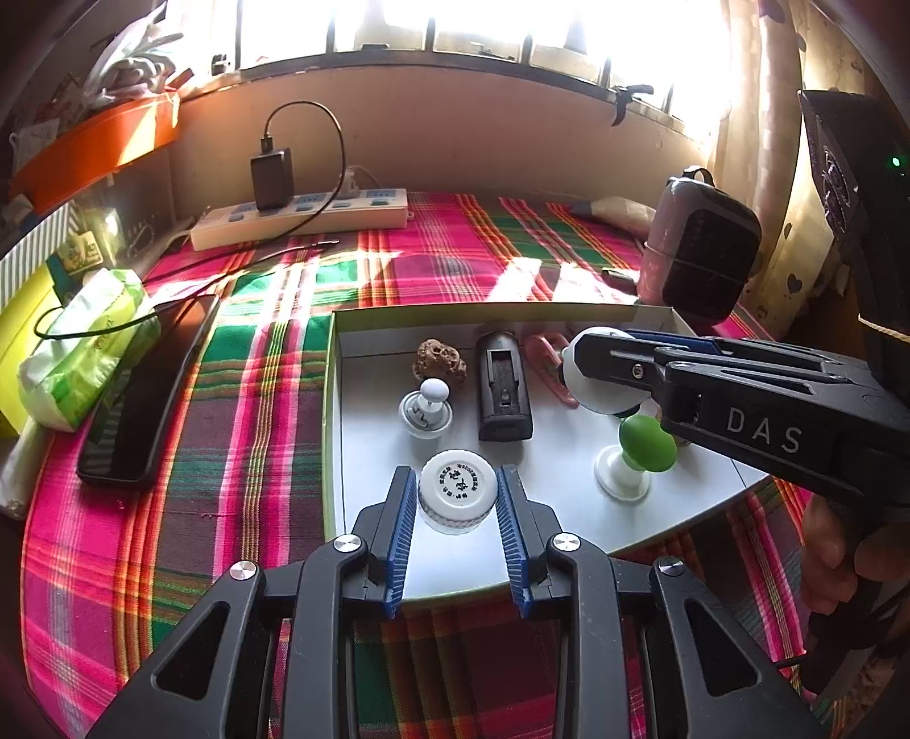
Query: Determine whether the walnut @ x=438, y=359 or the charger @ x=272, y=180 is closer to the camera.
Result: The walnut is closest.
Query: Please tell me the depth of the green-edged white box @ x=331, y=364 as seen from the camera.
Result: Depth: 16cm.
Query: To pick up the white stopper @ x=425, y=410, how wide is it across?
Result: 2cm, roughly.
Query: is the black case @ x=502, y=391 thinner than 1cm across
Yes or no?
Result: No.
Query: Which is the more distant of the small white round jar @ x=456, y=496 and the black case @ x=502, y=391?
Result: The farther one is the black case.
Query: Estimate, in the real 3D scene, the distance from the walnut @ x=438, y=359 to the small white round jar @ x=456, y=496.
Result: Somewhere around 8cm.
